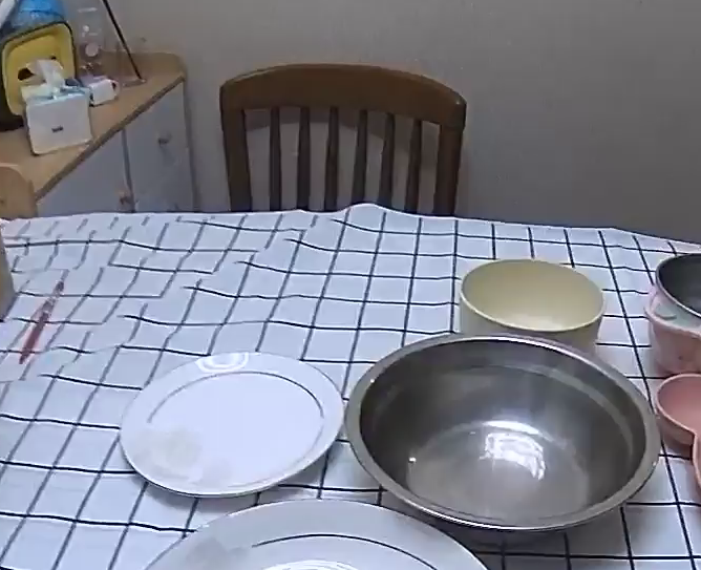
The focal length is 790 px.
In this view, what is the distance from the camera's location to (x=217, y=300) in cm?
69.5

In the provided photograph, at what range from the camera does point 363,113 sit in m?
1.383

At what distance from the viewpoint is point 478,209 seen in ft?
4.831

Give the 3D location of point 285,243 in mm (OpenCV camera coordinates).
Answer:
(-64, -42, 773)

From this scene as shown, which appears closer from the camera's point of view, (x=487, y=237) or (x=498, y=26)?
(x=487, y=237)

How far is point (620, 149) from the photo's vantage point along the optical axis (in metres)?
1.378

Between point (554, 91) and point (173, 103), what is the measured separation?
0.670 meters

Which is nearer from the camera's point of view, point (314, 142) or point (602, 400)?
point (602, 400)

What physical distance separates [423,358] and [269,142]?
996 mm

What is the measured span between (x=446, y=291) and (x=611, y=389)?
0.233 meters

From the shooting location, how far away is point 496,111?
138.0 centimetres

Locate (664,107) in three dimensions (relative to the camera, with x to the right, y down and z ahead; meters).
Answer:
(0.553, -0.339, 1.326)

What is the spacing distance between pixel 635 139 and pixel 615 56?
0.163 meters

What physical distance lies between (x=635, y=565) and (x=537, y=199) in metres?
1.101

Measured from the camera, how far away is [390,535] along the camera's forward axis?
417 mm

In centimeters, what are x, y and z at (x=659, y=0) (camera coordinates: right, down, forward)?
(51.2, -51.6, 123.7)

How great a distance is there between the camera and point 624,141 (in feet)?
4.492

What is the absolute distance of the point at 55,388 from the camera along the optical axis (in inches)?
23.05

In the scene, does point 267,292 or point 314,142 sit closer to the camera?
point 267,292

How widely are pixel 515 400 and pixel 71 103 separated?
76.9 cm

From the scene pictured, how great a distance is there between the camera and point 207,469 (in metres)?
0.499

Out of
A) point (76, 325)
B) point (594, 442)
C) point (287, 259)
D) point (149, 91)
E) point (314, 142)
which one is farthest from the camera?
point (314, 142)

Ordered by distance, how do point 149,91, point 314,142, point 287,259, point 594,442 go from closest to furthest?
1. point 594,442
2. point 287,259
3. point 149,91
4. point 314,142
